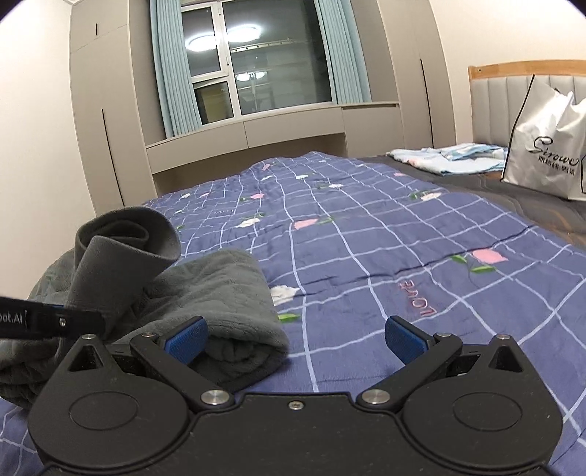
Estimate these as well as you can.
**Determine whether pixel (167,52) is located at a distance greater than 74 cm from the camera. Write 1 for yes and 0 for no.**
1

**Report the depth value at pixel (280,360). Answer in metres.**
0.173 m

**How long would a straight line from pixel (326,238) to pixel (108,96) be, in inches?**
78.1 in

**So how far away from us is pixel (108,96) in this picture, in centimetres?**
134.1 cm

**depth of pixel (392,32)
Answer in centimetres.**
147.2 cm

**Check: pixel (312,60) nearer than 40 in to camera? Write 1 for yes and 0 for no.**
0

